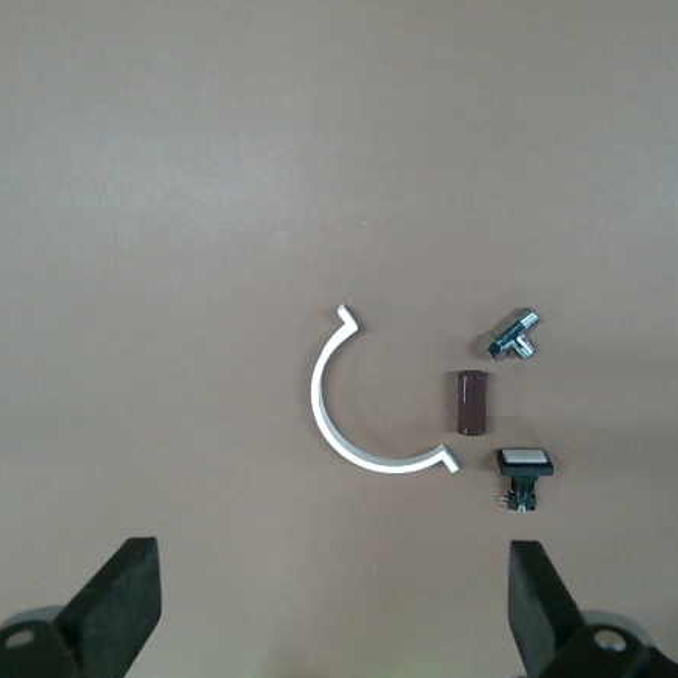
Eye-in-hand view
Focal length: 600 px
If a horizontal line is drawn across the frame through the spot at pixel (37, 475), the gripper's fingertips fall below it.
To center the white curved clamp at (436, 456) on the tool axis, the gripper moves 7.4 centimetres to the right and 8.2 centimetres down.
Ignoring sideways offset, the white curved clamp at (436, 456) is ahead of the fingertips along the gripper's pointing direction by 42.2 centimetres.
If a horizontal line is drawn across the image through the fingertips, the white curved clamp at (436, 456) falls above it.
